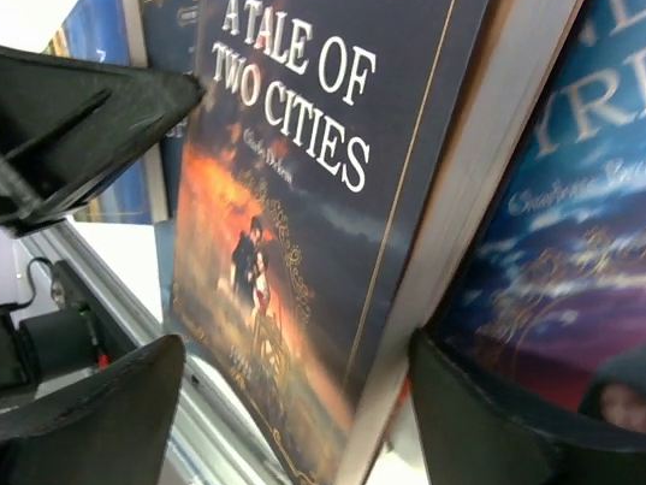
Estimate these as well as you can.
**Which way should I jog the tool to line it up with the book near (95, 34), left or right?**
Left, I think.

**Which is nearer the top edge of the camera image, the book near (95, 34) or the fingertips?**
The book near (95, 34) is nearer the top of the camera image than the fingertips.

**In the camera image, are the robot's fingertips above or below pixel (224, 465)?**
In the camera image, the robot's fingertips are above pixel (224, 465).

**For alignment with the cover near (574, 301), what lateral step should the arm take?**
From here, 2.8 in right.

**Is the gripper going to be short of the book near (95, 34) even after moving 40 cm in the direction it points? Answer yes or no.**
no

